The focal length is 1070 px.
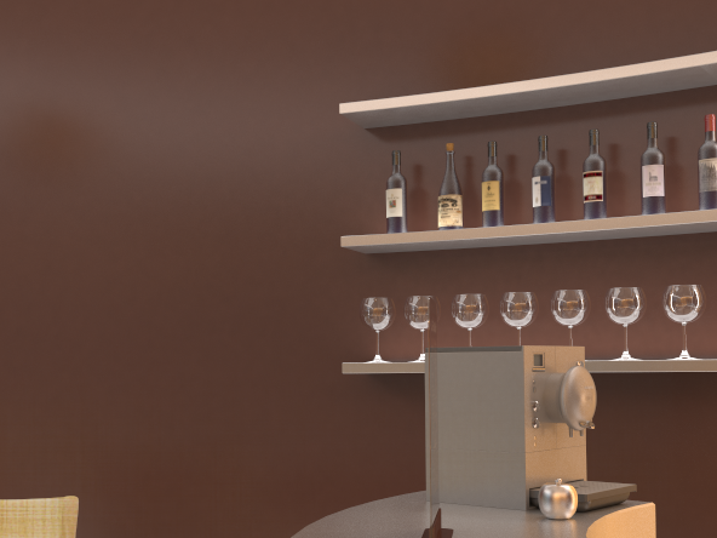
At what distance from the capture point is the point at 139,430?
398 centimetres

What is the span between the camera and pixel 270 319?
3915mm

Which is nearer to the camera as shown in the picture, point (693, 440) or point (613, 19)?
point (693, 440)

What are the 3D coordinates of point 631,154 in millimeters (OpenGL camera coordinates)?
(858, 357, -3504)

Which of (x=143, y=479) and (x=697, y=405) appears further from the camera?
(x=143, y=479)

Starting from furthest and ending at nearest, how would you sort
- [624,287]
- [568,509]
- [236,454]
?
1. [236,454]
2. [624,287]
3. [568,509]

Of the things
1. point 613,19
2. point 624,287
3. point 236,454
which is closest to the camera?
point 624,287

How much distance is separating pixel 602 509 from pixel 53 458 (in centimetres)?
246

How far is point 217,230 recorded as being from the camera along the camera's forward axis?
399 centimetres

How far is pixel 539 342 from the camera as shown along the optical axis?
3.58 m

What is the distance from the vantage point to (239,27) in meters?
4.04

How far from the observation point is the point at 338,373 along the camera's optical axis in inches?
151

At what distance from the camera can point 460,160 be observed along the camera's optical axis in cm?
374

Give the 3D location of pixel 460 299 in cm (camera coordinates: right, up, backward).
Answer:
(33, -10, -352)

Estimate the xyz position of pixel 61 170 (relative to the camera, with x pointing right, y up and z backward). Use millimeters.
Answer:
(-1151, 383, -4118)

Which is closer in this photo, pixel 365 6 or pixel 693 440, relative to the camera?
pixel 693 440

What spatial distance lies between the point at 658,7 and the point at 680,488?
1.50m

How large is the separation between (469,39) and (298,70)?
630 millimetres

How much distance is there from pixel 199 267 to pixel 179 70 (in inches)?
29.5

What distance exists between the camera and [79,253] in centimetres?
408

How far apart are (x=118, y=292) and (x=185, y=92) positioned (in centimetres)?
80

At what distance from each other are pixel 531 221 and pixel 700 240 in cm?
54

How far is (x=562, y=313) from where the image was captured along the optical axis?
11.1 ft
